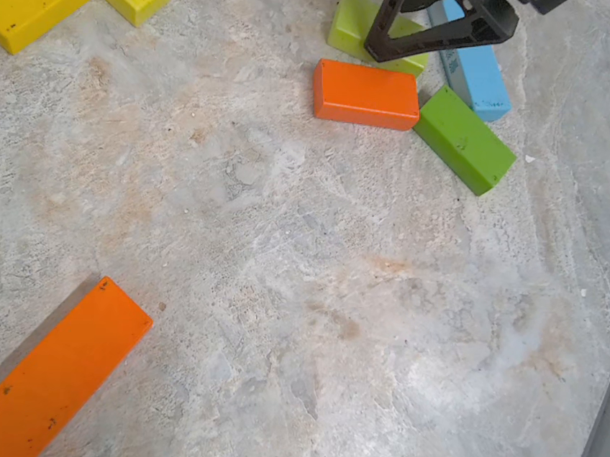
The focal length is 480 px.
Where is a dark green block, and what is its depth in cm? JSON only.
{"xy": [466, 138], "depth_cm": 27.9}
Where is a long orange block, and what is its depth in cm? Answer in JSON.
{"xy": [44, 389], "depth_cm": 18.7}
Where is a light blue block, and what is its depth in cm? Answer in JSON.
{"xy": [478, 75], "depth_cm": 29.6}
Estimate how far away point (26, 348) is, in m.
0.202
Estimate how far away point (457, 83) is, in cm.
30.0
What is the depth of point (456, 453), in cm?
23.3
